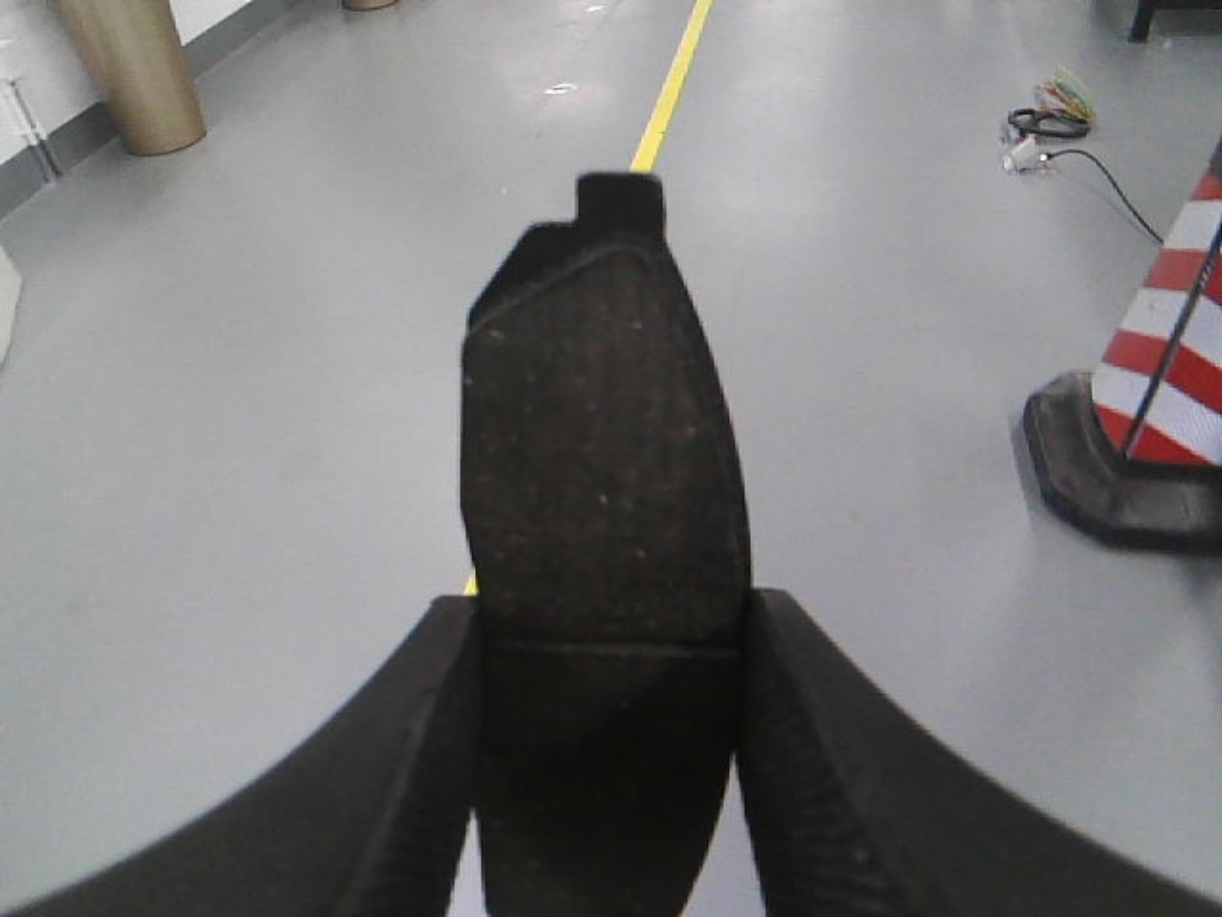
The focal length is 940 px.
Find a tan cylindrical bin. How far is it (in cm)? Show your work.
Location: (128, 75)
Edges: (95, 82), (184, 53)
Apparent size = sqrt((184 - 95)**2 + (82 - 53)**2) = 94 px
Physical size ~ 25.8 cm
Depth = focal length * physical size / apparent size = 940 * 25.8 / 94 = 258.0 cm
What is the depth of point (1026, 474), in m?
1.57
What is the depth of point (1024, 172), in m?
2.35
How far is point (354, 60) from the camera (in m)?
3.37
